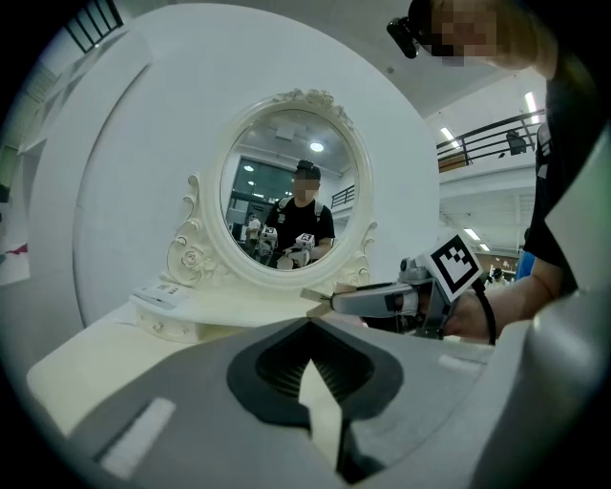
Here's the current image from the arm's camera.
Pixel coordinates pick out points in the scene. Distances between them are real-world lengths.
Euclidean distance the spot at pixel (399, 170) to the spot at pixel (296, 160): 46.7 cm
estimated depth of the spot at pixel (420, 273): 14.7 cm
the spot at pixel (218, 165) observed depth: 33.9 cm
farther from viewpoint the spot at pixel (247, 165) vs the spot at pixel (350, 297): The spot at pixel (247, 165)
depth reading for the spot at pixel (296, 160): 43.8 cm
